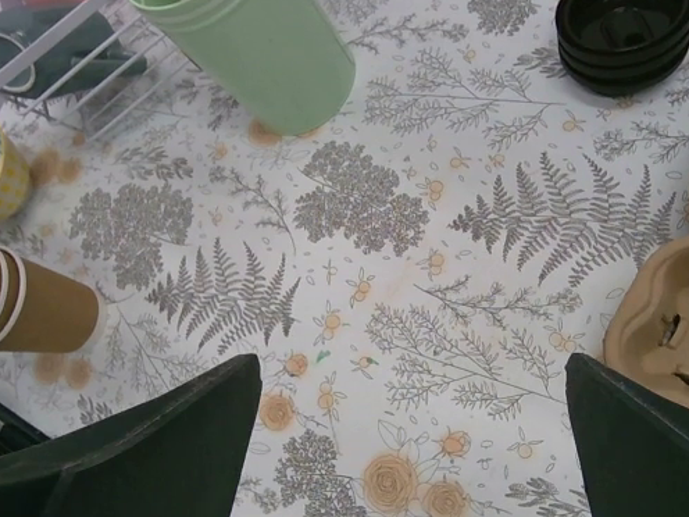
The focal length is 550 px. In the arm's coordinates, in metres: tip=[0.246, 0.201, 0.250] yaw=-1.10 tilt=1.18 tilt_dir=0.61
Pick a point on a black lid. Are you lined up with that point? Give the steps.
Black lid: pixel (627, 14)
Where the gripper would land, going straight down: (528, 420)
Error right in the picture ≈ 0.088 m
Error up in the picture ≈ 0.275 m
Picture right, in the arm's axes = (cos(yaw), sin(yaw)) = (cos(-1.10), sin(-1.10)) = (0.454, -0.891)
Picture up, in the arm's axes = (-sin(yaw), cos(yaw)) = (0.891, 0.454)
Move = error right × picture right + error up × picture up = 0.088 × (0.454, -0.891) + 0.275 × (0.891, 0.454) = (0.285, 0.046) m
Goal = tip + move = (0.246, 0.201) + (0.285, 0.046) = (0.531, 0.247) m
Length of the move = √(0.285² + 0.046²) = 0.289 m
Lined up (within 0.02 m)? 0.289 ≥ 0.02, so no
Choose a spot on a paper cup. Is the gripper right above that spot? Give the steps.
Paper cup: pixel (59, 313)
Where the gripper would land, going straight down: (528, 420)
Error right in the picture ≈ -0.373 m
Error up in the picture ≈ 0.088 m
Picture right, in the arm's axes = (cos(yaw), sin(yaw)) = (cos(-1.10), sin(-1.10)) = (0.454, -0.891)
Picture up, in the arm's axes = (-sin(yaw), cos(yaw)) = (0.891, 0.454)
Move = error right × picture right + error up × picture up = -0.373 × (0.454, -0.891) + 0.088 × (0.891, 0.454) = (-0.091, 0.372) m
Goal = tip + move = (0.246, 0.201) + (-0.091, 0.372) = (0.155, 0.573) m
Length of the move = √((-0.091)² + 0.372²) = 0.383 m
Lined up (within 0.02 m)? 0.383 ≥ 0.02, so no
